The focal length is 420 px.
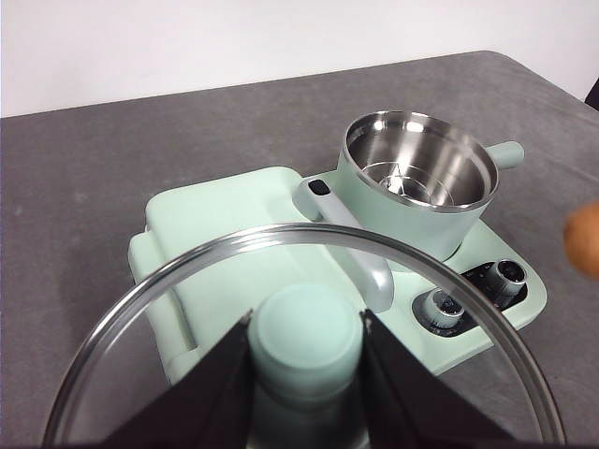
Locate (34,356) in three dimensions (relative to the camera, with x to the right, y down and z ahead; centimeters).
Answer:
(-23.6, 11.4, 37.0)

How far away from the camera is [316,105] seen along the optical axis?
2.404ft

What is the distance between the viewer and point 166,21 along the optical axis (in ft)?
2.020

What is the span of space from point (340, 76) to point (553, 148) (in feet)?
1.323

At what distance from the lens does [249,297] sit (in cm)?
34.1

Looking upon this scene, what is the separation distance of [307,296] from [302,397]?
2.6 centimetres

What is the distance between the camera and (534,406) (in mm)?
136

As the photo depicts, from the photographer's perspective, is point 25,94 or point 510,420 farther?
point 25,94

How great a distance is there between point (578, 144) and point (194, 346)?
0.764 metres

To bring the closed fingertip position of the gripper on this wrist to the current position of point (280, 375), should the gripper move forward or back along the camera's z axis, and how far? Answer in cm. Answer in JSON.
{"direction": "back", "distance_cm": 2.0}

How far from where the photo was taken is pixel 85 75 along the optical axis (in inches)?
24.07

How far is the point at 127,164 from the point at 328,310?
20.34 inches

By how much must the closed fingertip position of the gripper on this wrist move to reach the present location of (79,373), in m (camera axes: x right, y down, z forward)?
(-0.075, 0.019, 0.016)

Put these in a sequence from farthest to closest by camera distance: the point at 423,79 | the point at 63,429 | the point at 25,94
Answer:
1. the point at 423,79
2. the point at 25,94
3. the point at 63,429

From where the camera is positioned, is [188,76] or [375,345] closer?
[375,345]

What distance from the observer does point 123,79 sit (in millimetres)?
642

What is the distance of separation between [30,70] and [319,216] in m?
0.467

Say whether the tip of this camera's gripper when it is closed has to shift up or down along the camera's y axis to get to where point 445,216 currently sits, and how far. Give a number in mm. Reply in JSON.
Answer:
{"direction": "up", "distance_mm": 37}

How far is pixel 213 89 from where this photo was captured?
0.722m

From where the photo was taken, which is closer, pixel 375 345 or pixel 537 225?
pixel 375 345

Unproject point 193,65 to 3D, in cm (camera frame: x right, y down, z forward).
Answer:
(-18.1, -25.5, 68.3)

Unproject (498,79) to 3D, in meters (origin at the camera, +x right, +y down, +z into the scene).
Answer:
(0.407, -0.309, 0.907)

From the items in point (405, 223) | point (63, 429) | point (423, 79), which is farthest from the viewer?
point (423, 79)

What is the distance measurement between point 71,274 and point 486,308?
1.342 feet

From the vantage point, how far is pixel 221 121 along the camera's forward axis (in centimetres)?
65.8

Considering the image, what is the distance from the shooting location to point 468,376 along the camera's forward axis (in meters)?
0.416

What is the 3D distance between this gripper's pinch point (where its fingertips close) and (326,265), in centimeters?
25.3
